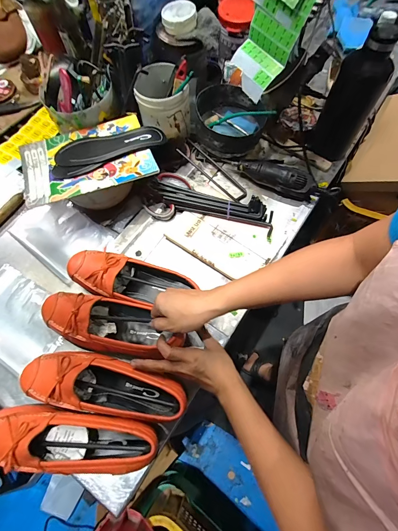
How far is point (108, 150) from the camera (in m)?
0.56
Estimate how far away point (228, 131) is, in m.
0.60
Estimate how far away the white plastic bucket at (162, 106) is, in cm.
61.5
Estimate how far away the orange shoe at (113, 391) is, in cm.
43.0
